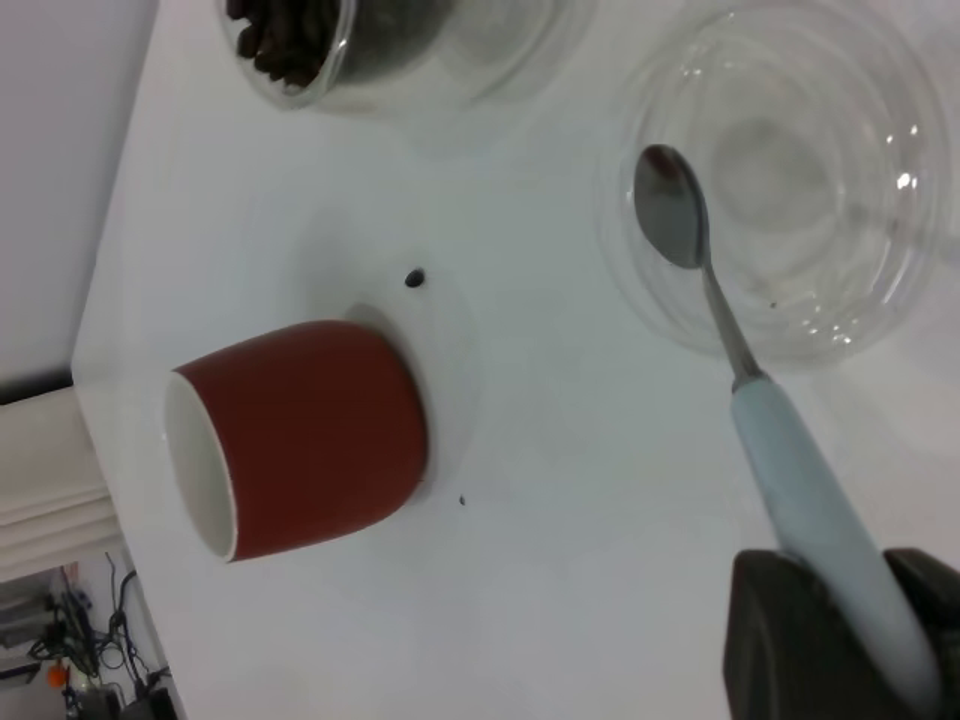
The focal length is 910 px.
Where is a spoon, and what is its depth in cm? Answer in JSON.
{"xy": [818, 525], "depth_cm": 12.3}
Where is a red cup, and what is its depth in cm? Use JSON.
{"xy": [297, 428], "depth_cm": 34.9}
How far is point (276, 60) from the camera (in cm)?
25.4
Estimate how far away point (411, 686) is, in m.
0.455
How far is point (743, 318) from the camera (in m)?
0.236
